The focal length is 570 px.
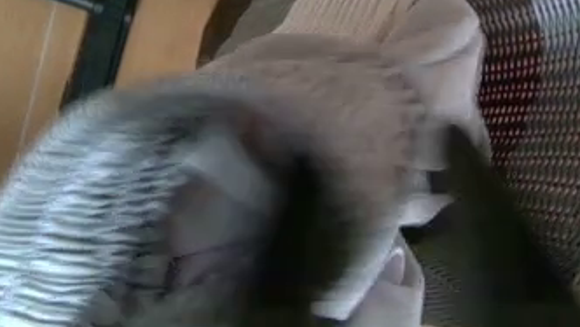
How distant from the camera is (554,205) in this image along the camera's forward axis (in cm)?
53.4

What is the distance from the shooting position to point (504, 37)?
2.121 ft

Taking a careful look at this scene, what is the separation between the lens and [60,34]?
58.1 cm

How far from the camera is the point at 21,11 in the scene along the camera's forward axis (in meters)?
0.565

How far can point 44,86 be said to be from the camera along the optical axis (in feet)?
1.909

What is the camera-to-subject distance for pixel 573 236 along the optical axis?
0.497 meters

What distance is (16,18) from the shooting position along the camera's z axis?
565 millimetres

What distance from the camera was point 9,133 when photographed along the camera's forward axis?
0.576m
